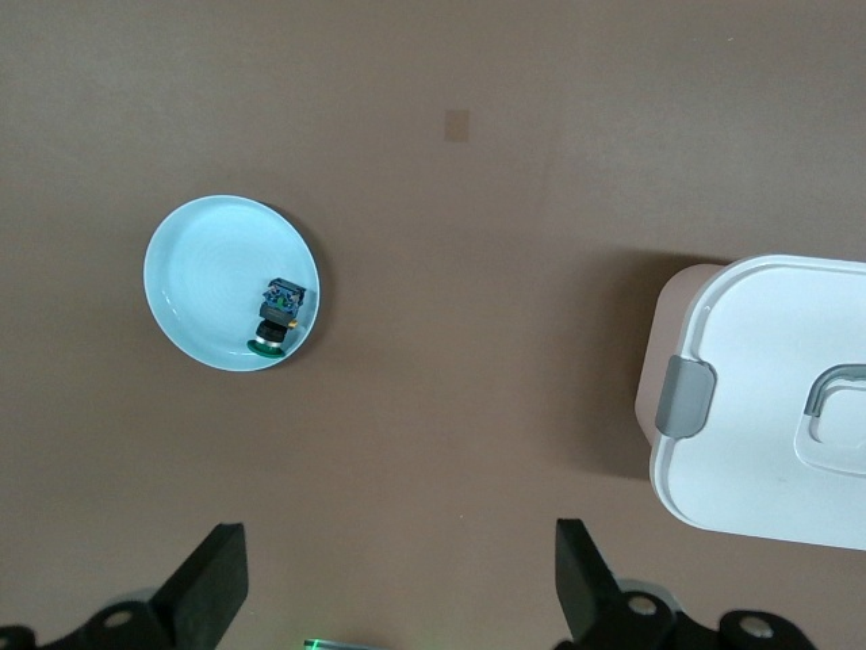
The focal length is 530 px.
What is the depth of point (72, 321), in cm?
57.6
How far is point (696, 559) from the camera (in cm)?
62.5
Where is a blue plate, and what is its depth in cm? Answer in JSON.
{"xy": [214, 256], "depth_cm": 54.8}
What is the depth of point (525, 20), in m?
0.48
